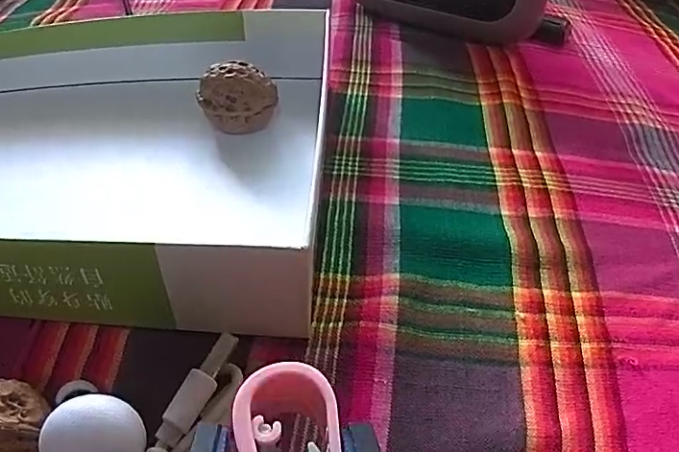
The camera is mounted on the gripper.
**If the walnut were pushed sideways until it fit snugly against the white ball, which way would it travel in the photo, right or left?
a: left b: right**
a

**With two side-by-side cameras at this spot, which would have the smaller pixel offset between views: the walnut or the white ball?
a: the walnut b: the white ball**
a

**If a laser dot intended for the walnut fell on the white ball, would the dot be off to the left or right of where it should be?
a: left b: right**
a

**By the rule that equal-sized things look smaller with distance, which of two equal-sized objects at these positions would seem smallest, the walnut or the white ball?
a: the white ball b: the walnut**
b

